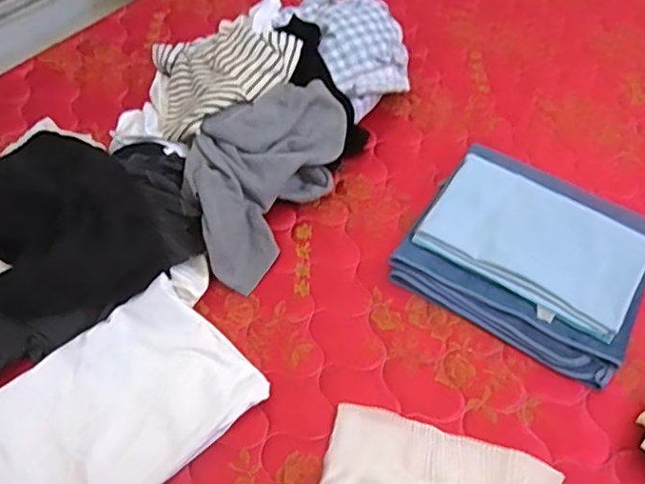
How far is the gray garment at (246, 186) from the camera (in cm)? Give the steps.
Opposite edges: (342, 105), (211, 272)
Actual size ≈ 33.9 cm
Size in the image = √((342 - 211)² + (272 - 105)²) = 212 px
Focal length ≈ 570 px
Distance = focal length · actual size / size in the image = 570 · 33.9 / 212 = 91.1 cm
